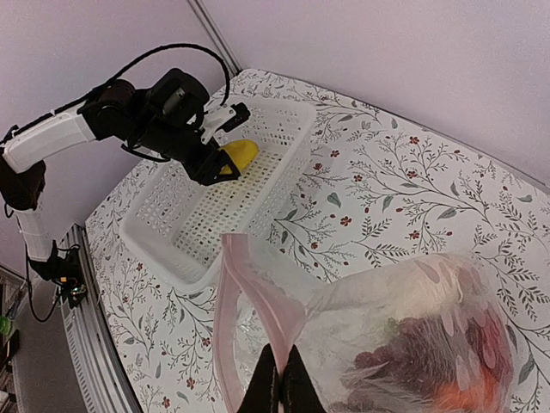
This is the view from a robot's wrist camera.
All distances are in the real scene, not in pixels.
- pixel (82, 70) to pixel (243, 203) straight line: 58.7 cm
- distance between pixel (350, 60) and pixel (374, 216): 31.0 cm
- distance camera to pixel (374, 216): 42.3 cm
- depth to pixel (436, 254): 35.0 cm
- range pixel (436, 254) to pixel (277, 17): 56.3 cm
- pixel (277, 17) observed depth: 55.7 cm
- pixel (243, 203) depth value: 53.9 cm
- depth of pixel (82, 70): 61.1 cm
